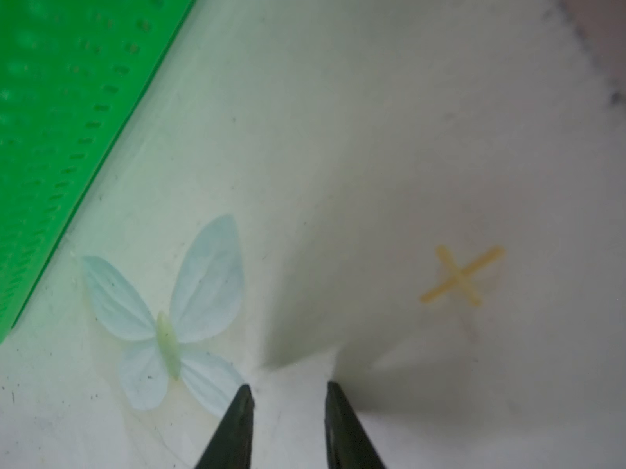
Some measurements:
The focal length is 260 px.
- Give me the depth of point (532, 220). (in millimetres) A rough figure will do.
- 70 millimeters
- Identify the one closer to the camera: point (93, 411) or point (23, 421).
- Point (93, 411)
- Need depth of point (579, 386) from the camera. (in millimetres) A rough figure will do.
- 71 millimeters
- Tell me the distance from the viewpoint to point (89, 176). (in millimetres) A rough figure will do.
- 106 millimeters
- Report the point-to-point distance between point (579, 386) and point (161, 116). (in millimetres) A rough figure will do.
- 154 millimeters
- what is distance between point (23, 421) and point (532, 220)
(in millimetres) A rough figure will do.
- 336 millimeters
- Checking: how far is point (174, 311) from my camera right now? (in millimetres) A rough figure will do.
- 113 millimeters
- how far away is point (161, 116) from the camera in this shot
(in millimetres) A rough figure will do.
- 101 millimeters
